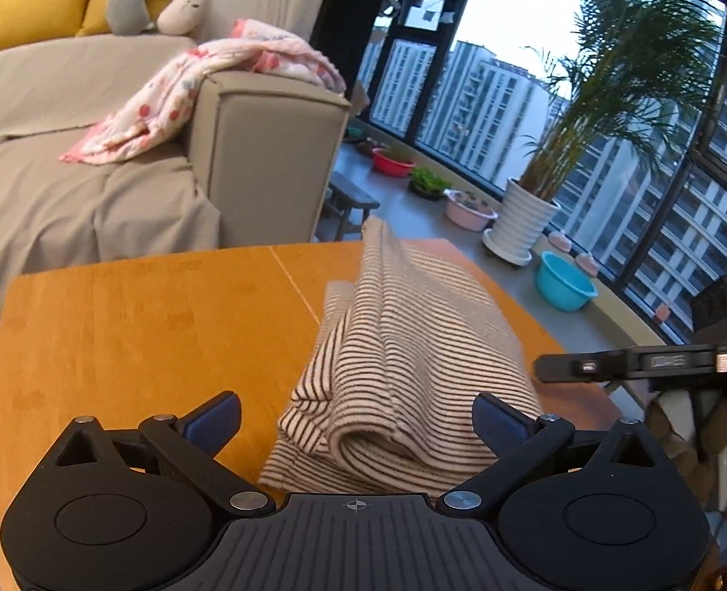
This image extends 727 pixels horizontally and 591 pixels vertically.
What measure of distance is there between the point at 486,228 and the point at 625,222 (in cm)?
90.4

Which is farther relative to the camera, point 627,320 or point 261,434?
point 627,320

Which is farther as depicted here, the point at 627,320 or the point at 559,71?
the point at 627,320

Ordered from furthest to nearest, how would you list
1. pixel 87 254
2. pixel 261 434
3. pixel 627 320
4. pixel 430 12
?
pixel 430 12 > pixel 627 320 > pixel 87 254 > pixel 261 434

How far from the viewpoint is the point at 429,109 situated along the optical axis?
2669 mm

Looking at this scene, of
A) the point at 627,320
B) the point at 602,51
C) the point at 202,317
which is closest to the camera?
the point at 202,317

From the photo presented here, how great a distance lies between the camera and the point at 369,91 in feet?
10.235

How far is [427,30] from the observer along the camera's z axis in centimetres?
236.5

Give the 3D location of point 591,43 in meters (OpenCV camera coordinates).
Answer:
(1.189, -1.315, 1.252)

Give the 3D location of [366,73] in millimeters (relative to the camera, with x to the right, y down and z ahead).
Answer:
(40, -2163, 3062)

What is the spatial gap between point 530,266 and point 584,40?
136.7cm

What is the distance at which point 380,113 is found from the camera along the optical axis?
308.9 cm

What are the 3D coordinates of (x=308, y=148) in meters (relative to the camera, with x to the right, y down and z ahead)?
(-0.095, -0.259, 0.599)

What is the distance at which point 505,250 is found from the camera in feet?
6.121

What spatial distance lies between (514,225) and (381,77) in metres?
2.109

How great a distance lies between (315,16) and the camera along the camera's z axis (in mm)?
799

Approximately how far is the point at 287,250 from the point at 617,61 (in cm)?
194.8

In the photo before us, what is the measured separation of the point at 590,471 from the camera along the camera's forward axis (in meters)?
0.061

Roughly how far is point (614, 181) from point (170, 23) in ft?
7.457

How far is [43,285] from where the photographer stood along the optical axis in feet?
0.718

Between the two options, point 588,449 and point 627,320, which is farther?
point 627,320

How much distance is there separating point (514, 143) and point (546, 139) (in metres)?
0.691

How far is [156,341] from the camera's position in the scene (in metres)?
0.227
